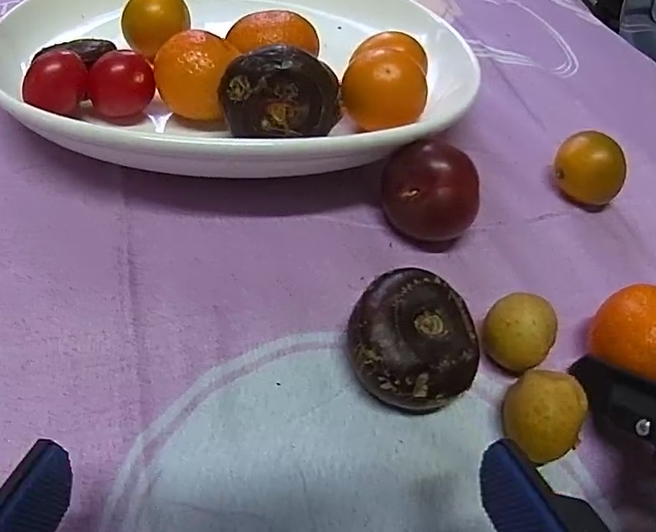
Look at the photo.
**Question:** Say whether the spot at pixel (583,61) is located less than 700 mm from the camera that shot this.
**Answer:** yep

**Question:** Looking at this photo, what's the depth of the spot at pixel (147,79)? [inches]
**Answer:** 7.7 in

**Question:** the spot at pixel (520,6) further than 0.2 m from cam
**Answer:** yep

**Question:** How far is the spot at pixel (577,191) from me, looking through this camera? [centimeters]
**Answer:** 23.7 cm

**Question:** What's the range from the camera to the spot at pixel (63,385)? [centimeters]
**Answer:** 13.4 cm

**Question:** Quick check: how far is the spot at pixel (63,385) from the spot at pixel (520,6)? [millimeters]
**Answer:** 476 mm

